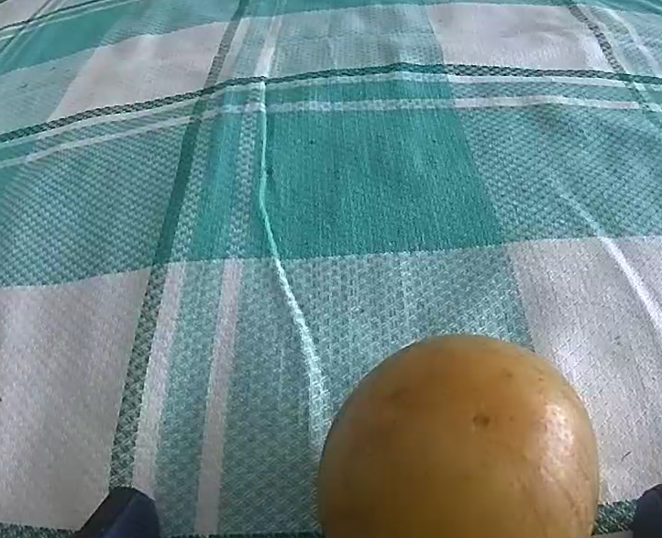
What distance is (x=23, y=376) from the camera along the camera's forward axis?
137mm

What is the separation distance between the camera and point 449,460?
69 millimetres

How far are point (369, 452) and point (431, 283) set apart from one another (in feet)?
0.244

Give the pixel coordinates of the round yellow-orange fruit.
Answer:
(458,475)

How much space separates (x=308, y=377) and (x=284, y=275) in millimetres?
33

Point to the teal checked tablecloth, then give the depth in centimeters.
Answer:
[475,174], 17.2 centimeters

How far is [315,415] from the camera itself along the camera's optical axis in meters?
0.121

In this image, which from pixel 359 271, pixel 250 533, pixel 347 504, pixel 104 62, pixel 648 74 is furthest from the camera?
pixel 104 62

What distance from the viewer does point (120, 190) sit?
185mm

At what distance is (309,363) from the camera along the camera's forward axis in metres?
0.130

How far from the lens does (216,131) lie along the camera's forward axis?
199 millimetres

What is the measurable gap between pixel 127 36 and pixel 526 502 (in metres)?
0.305

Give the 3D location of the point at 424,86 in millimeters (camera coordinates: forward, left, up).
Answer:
(207, -34, 71)

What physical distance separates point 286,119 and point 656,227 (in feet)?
0.430

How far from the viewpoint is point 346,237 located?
15.8cm

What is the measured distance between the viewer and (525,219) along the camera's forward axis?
15.6cm

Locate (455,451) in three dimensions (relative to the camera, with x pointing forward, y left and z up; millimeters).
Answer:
(69, -16, -24)

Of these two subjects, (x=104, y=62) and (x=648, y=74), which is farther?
(x=104, y=62)

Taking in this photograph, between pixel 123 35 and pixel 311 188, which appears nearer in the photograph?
pixel 311 188
